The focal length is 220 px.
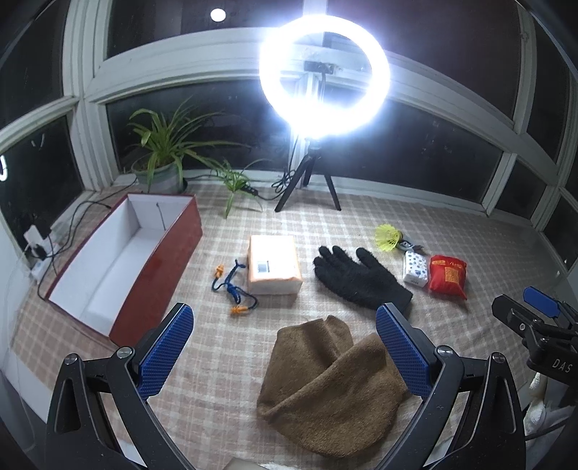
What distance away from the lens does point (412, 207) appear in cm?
63.1

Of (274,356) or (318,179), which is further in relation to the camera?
(318,179)

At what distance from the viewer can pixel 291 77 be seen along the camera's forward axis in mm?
418

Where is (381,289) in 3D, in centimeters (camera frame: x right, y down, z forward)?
(17.5, 9.0, 36.6)

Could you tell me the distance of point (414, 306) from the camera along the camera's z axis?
1.198 feet

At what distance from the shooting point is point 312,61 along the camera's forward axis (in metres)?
0.363

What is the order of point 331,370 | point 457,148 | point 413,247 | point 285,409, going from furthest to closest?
1. point 457,148
2. point 413,247
3. point 331,370
4. point 285,409

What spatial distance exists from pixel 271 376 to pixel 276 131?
1.842 feet

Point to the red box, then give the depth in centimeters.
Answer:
(159, 264), 30.1 centimeters

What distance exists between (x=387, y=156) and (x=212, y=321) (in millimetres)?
629

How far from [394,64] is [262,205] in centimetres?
50.1

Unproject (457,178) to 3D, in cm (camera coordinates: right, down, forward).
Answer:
(62.5, -22.4, 59.5)

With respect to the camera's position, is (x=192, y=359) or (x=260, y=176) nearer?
(x=192, y=359)

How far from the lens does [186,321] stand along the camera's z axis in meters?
0.095

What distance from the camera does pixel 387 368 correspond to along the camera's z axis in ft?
0.857

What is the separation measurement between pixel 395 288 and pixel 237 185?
1.331 feet

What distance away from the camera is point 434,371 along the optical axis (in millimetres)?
54

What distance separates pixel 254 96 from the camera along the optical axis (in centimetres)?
47.4
